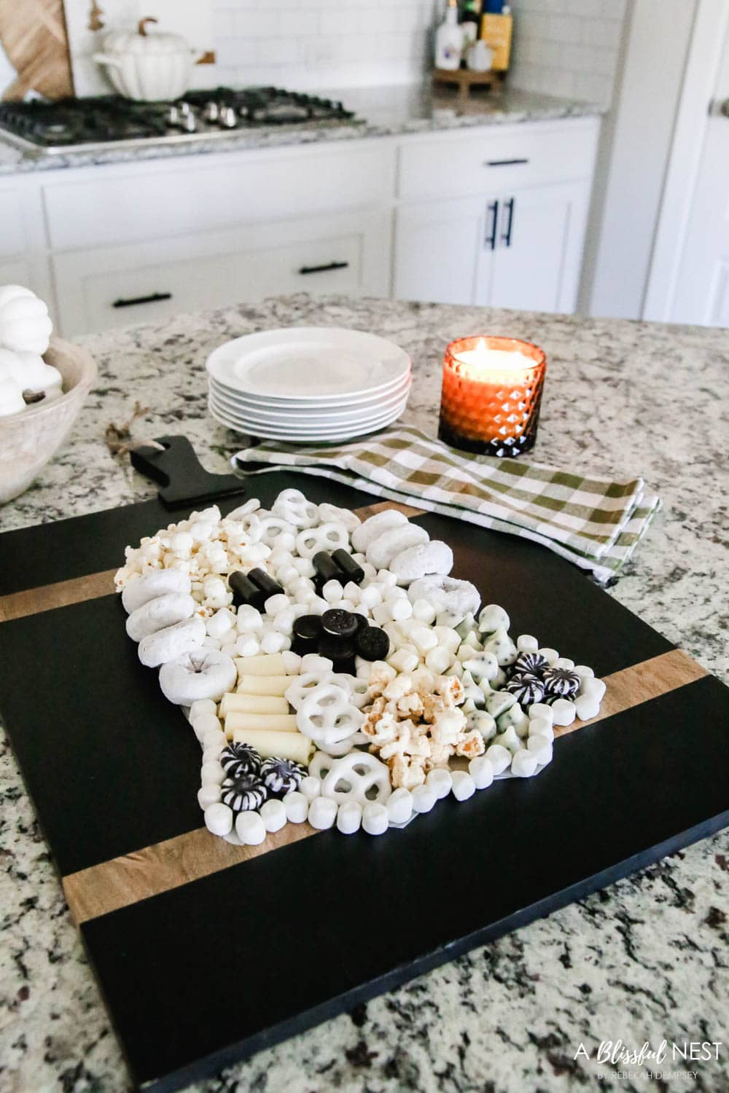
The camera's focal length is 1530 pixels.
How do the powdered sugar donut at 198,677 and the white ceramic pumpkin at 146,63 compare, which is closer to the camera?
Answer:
the powdered sugar donut
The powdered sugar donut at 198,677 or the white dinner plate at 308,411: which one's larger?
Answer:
the white dinner plate
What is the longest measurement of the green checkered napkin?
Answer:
38 cm
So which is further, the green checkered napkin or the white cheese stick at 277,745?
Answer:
the green checkered napkin
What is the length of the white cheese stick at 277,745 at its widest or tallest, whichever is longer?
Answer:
6 cm
